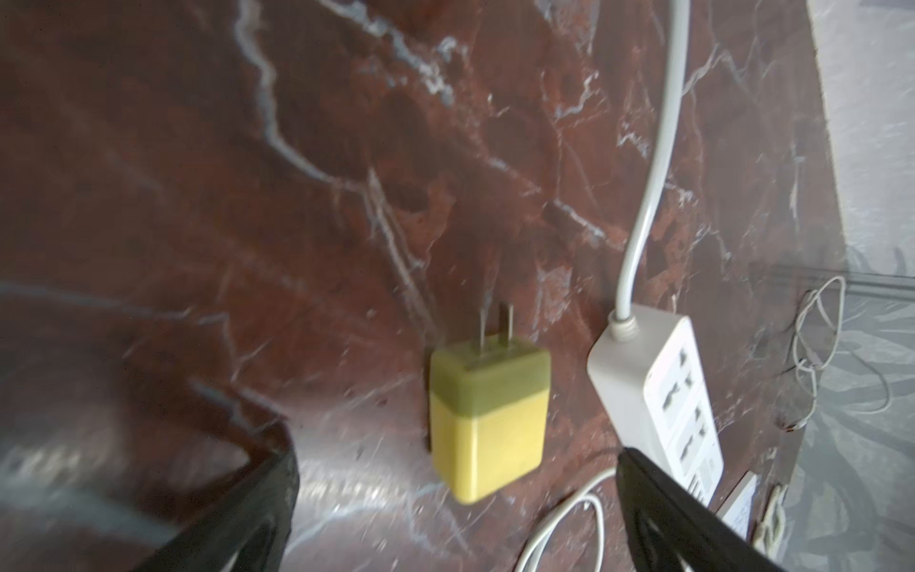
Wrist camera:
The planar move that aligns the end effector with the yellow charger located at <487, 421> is 0.010 meters to the right and 0.004 meters up.
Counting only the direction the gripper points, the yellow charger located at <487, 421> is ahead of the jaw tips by 0.012 meters.
